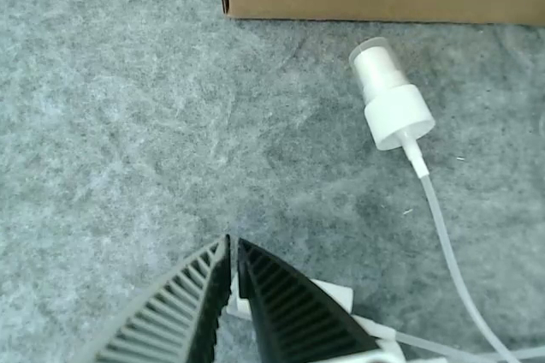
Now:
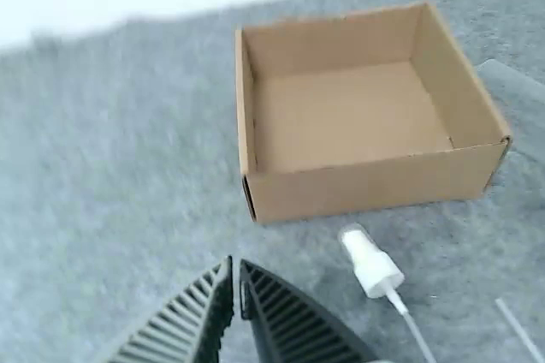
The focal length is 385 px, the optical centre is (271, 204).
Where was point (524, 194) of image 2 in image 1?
out of view
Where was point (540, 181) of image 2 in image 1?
out of view
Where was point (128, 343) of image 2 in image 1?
on the gripper
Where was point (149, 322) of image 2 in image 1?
on the gripper
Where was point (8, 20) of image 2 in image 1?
out of view
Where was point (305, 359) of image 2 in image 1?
on the gripper
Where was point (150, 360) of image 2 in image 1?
on the gripper
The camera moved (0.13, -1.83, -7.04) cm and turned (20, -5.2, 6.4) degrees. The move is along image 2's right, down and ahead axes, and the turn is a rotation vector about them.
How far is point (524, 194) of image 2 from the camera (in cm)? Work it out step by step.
In image 1: out of view, so can't triangulate
Depth ≈ 22.8 cm
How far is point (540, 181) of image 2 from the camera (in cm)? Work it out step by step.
In image 1: out of view, so can't triangulate
Depth ≈ 23.1 cm
